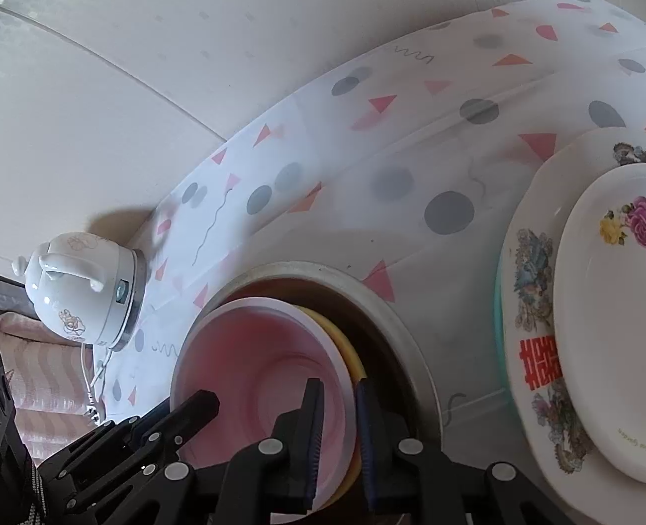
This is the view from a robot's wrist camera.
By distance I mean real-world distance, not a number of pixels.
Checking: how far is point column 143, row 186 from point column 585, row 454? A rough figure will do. Approximately 52 cm.
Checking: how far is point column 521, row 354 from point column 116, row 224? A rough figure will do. Approximately 54 cm.
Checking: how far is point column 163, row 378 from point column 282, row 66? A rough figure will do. Approximately 38 cm.
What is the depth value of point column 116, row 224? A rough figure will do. It's about 42 cm away.
